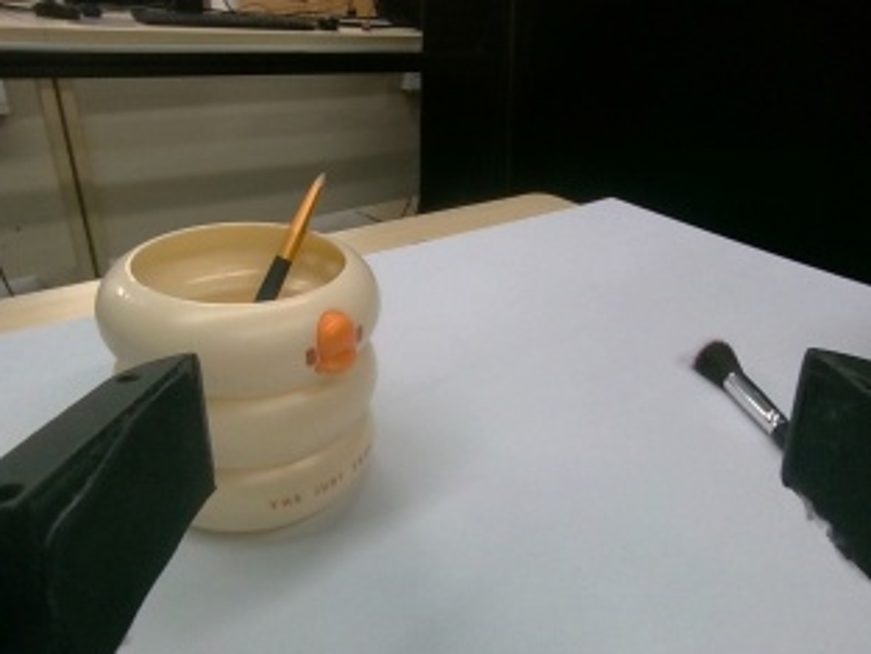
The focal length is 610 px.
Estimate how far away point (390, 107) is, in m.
1.762
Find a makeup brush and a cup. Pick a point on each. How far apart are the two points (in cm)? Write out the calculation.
Makeup brush: at (716, 365), depth: about 36.0 cm
Cup: at (282, 349), depth: about 19.6 cm
Difference across the image: about 21.8 cm
Depth difference = 36.0 - 19.6 = 16.4 cm
Total distance = sqrt(difference across the image^2 + depth difference^2) = sqrt(21.8^2 + 16.4^2) = 27.3 cm
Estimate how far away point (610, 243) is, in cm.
55.6
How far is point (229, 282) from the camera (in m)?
0.267
